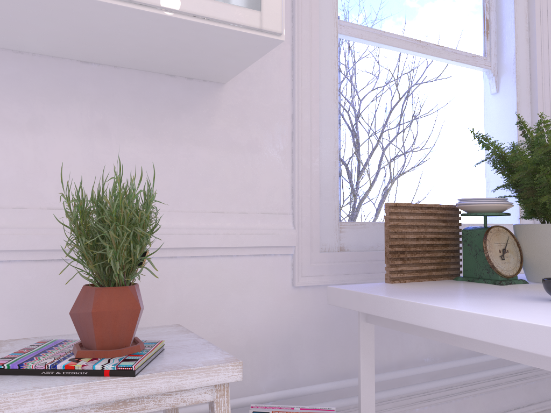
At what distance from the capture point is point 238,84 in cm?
153

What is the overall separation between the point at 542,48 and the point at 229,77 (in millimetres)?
1693

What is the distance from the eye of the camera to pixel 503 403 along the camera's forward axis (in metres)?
2.01

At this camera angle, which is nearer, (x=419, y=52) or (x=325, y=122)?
(x=325, y=122)

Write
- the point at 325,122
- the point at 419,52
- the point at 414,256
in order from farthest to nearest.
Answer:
the point at 419,52
the point at 325,122
the point at 414,256

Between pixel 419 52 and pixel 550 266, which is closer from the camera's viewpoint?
pixel 550 266

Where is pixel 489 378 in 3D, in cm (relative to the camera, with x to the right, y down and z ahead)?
(91, 73, 202)

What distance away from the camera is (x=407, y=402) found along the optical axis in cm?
179

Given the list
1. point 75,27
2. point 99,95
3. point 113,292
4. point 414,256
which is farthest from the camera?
point 414,256

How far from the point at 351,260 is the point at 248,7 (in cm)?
95

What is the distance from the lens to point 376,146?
3.80 m

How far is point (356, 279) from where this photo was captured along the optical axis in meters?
1.69

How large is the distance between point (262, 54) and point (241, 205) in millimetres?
480

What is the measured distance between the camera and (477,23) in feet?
7.56

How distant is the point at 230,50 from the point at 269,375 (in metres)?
1.00

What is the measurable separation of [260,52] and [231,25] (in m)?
0.16

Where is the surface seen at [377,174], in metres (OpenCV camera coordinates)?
(0.80, -0.25, 3.74)

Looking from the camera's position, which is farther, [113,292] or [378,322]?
[378,322]

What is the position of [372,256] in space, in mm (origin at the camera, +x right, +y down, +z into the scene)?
(354, 185, 1750)

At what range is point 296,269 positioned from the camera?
1576mm

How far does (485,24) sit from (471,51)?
18 cm

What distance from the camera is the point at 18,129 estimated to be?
4.03 ft

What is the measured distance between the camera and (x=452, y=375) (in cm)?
191
